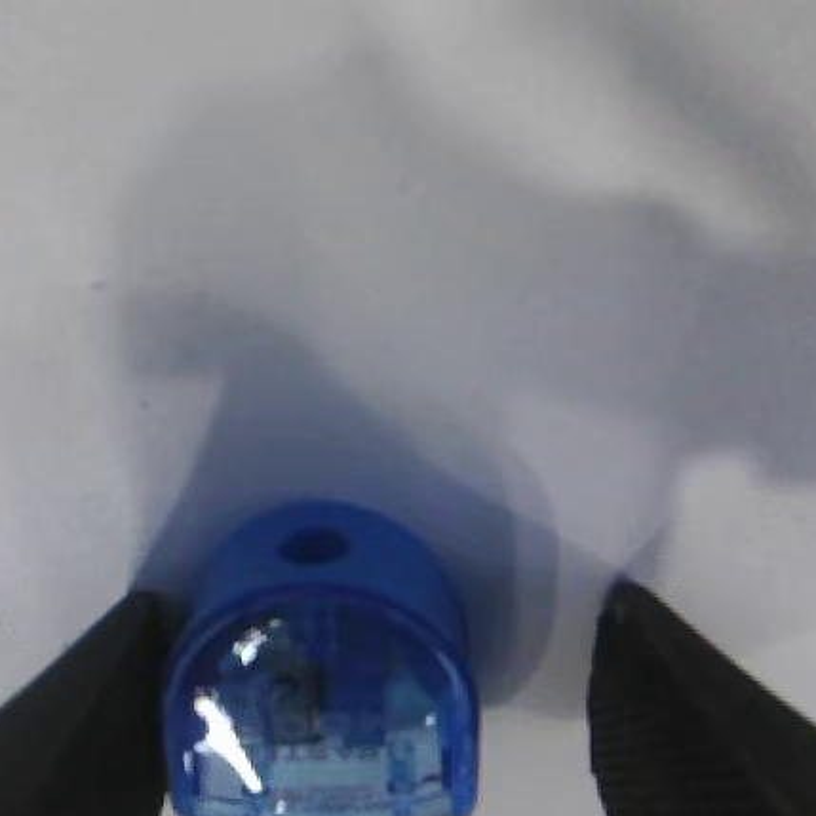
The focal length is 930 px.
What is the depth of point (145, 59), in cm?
9.3
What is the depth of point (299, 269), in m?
0.101
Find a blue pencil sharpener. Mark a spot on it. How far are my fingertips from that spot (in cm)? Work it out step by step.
Where the fingertips would meet: at (374, 616), depth ≈ 12.1 cm
Blue pencil sharpener: at (324, 699), depth ≈ 10.2 cm
Ahead = object depth - fingertip depth = 10.2 - 12.1 = -1.9 cm
Right of the fingertips ≈ -0.5 cm
Down from the fingertips ≈ 0.5 cm
Total distance = sqrt(ahead^2 + right^2 + down^2) = sqrt((-1.9)^2 + (-0.5)^2 + 0.5^2) = 2.0 cm
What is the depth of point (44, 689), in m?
0.092
